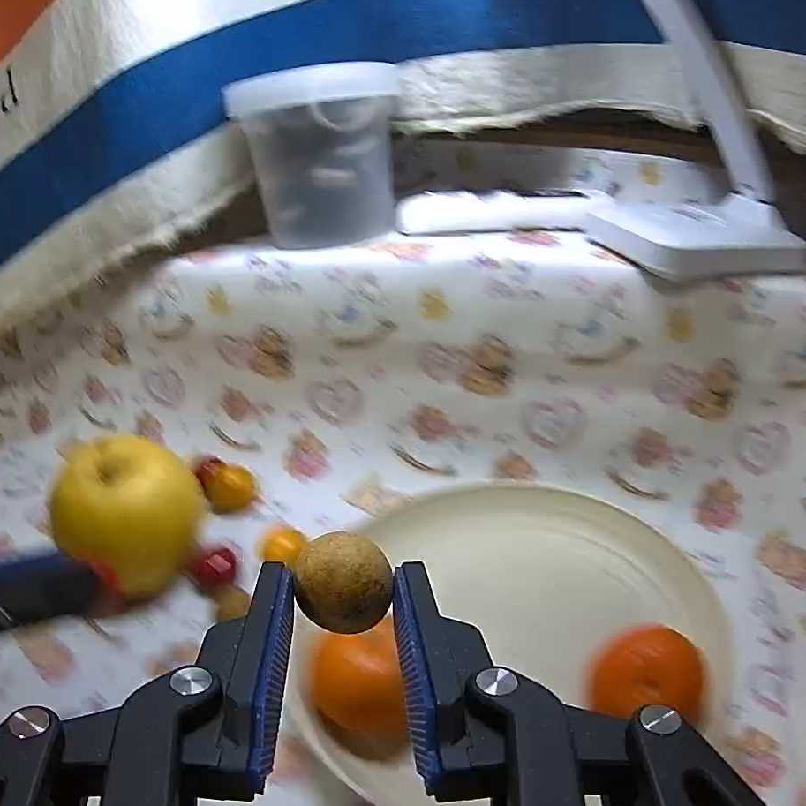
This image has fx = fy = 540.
[request] If the only one of the small brown round fruit located at (340, 573) and the yellow apple located at (124, 501) left unmoved is the one nearest the lens, is the small brown round fruit located at (340, 573) left unmoved?
[reply] yes
[request] Judging sizes from this photo as if everything were the same distance away, would you underestimate or overestimate the size of the yellow apple located at (124, 501) relative to the small brown round fruit located at (340, 573)?
[reply] underestimate
[request] After turning the image a quarter turn clockwise, would the small brown round fruit located at (340, 573) sit below or above the yellow apple located at (124, 501)?
[reply] below
[request] After the wrist spins the camera half a turn around its viewing axis, where would the small brown round fruit located at (340, 573) be relative to the yellow apple located at (124, 501): left or right?
[reply] left
[request] If the camera wanted to lean toward the striped fabric located at (21, 26), which way would it lean, right or left?
[reply] left
[request] Which way should the camera pan to bring the striped fabric located at (21, 26) to the middle of the frame: left or right?
[reply] left
